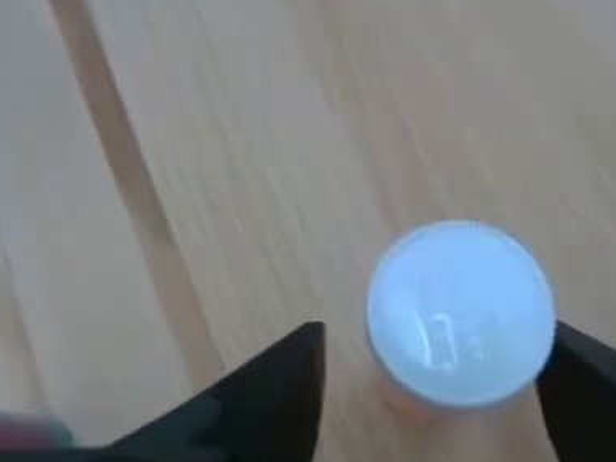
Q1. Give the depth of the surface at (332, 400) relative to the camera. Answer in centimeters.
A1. About 12.8 centimeters.

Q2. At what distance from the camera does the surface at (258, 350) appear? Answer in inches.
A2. About 5.3 inches.

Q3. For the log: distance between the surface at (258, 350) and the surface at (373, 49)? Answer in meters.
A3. About 0.099 meters.

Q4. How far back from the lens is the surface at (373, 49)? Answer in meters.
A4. About 0.169 meters.

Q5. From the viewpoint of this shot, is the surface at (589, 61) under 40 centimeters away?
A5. Yep.

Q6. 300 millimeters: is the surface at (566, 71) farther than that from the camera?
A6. Nope.

